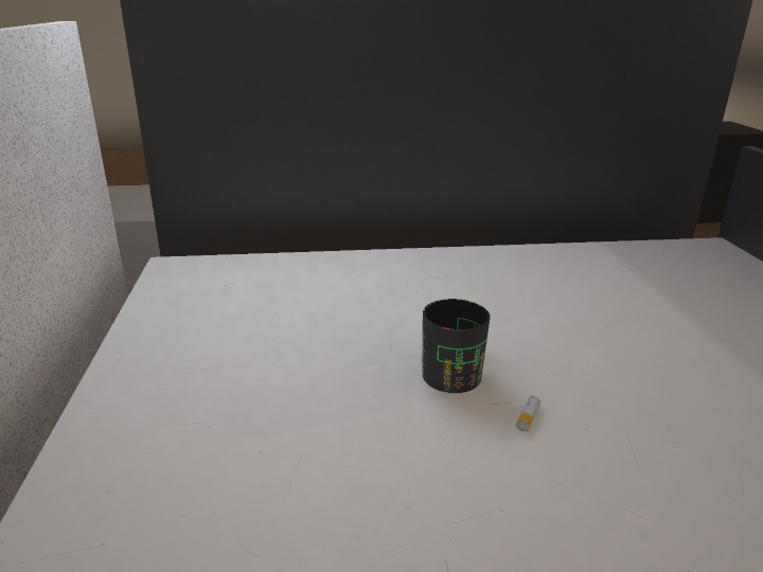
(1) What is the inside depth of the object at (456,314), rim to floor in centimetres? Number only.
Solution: 8.4
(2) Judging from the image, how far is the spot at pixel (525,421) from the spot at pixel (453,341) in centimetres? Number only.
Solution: 11.5
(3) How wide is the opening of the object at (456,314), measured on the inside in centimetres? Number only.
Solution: 7.3
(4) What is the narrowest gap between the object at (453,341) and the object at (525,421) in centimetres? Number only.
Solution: 6.2
